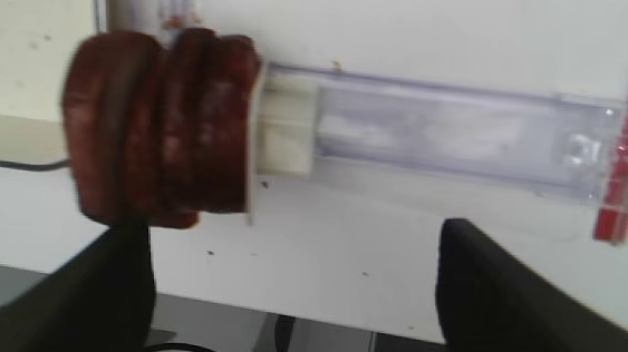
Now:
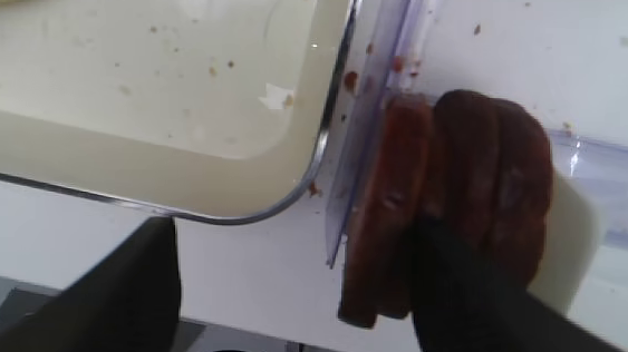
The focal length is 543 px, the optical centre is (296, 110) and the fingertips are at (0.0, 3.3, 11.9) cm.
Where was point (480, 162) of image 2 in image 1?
[174, 72]
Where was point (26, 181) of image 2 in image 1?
out of view
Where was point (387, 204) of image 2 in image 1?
[75, 104]
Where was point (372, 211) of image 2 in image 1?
[65, 111]
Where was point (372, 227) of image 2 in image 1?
[68, 125]
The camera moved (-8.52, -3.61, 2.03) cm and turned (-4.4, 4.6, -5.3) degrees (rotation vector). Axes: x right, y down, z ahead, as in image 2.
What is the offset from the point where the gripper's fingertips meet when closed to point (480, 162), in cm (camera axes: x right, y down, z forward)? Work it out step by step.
Same point in image 1: (174, 72)
Lens distortion: small
Without the rotation = (174, 72) rotated by (4.4, -4.6, 5.3) degrees = (132, 15)
Disparity in x = 132 - 480 = -348 px
Pixels from centre = 132 - 296 = -164 px
Depth = (focal length * move right - pixels from centre * move ahead) / disparity = (543 * (-8.52) - (-164) * 2.03) / (-348) = (-4626.36 - (-332.92)) / (-348) = -4293.44 / (-348) = 12.3 cm
Right of the camera = (x - centre x) * depth / focal length = (480 - 296) * 12.3 / 543 = 4.2 cm
Down from the camera = (y - centre y) * depth / focal length = (162 - 110) * 12.3 / 543 = 1.2 cm
Offset = (right, down, depth) - fingertips = (4.2, 1.2, 12.3) - (0.0, 3.3, 11.9) = (4.2, -2.1, 0.4) cm
Between the fingers? no
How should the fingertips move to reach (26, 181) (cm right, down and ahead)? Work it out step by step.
Same point in image 1: out of view, so can't triangulate
Depth ≈ 16.3 cm
Right of the camera = (x - centre x) * depth / focal length = (26 - 296) * 16.3 / 543 = -8.1 cm
Down from the camera = (y - centre y) * depth / focal length = (181 - 110) * 16.3 / 543 = 2.1 cm
Offset = (right, down, depth) - fingertips = (-8.1, 2.1, 16.3) - (0.0, 3.3, 11.9) = (-8.1, -1.2, 4.4) cm
Between the fingers? no
